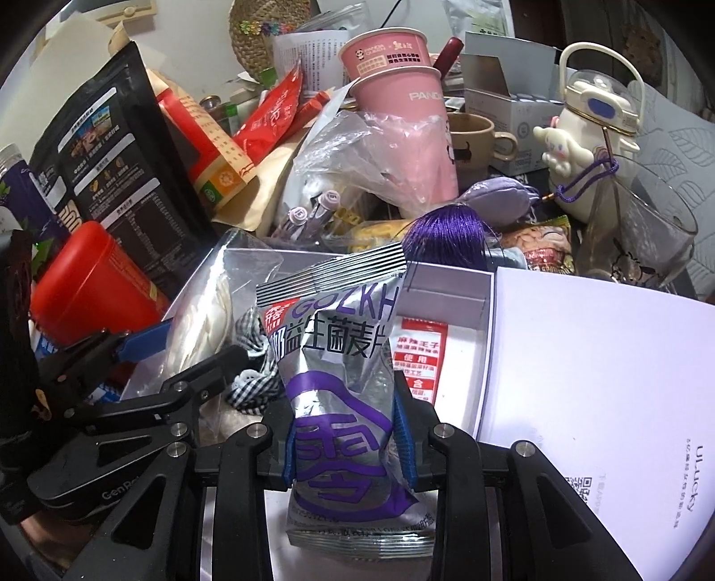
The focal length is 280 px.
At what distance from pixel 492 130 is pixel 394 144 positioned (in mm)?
151

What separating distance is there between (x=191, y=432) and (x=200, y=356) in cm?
5.5

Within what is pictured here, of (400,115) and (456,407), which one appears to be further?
(400,115)

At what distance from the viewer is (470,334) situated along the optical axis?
17.1cm

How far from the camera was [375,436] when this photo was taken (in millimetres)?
84

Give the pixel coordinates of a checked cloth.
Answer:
(250, 385)

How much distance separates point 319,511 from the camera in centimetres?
7.7

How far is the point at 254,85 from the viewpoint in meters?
0.332

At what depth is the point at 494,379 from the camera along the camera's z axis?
0.329ft

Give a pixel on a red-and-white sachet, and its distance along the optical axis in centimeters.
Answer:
(420, 353), 17.5 centimeters

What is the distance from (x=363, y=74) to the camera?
0.169 meters

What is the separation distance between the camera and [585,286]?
0.349 ft

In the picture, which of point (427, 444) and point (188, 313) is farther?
point (188, 313)

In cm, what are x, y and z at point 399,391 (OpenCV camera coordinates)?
(1.8, 3.2, 9.7)

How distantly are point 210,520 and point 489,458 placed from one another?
0.610 ft

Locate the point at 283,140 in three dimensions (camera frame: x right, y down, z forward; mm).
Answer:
(-67, -163, 232)

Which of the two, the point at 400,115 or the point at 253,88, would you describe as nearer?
the point at 400,115

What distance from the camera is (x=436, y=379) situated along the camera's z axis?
0.530ft

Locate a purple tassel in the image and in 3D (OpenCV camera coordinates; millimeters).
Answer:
(447, 237), at (54, -38, 145)

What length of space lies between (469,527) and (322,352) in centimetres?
6.7
